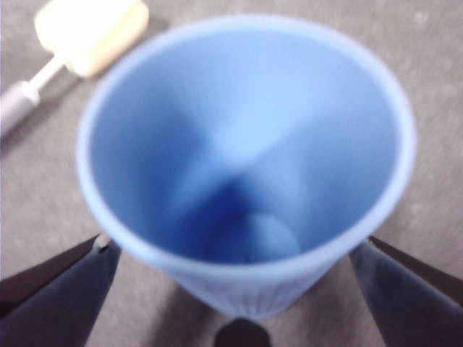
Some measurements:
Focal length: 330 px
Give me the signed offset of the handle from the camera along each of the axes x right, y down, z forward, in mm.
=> (-144, -50, 217)
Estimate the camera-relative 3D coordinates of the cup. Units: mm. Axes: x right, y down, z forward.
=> (4, -12, 137)
